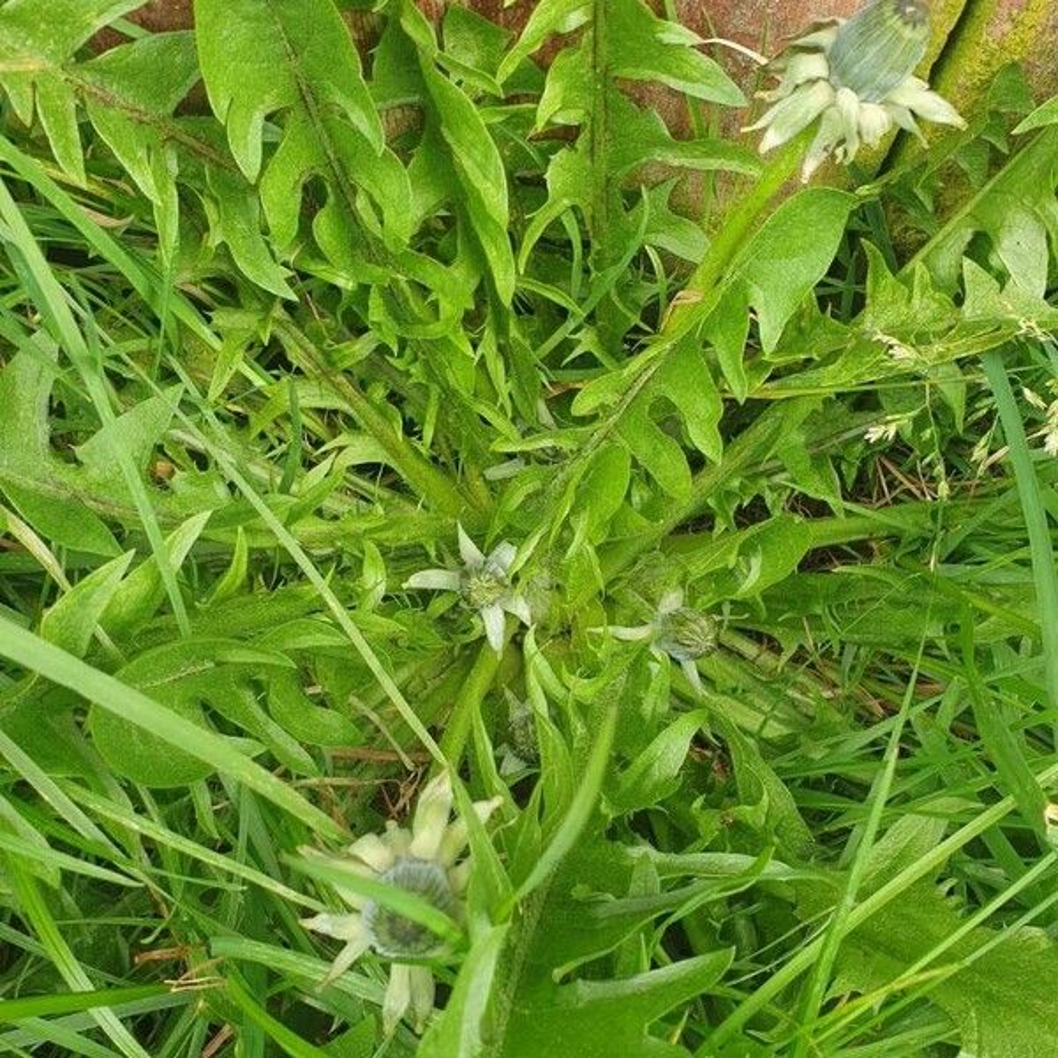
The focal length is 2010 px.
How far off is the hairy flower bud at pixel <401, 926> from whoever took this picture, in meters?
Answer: 0.278
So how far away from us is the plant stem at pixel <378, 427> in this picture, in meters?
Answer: 0.374
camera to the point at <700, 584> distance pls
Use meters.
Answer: 0.372
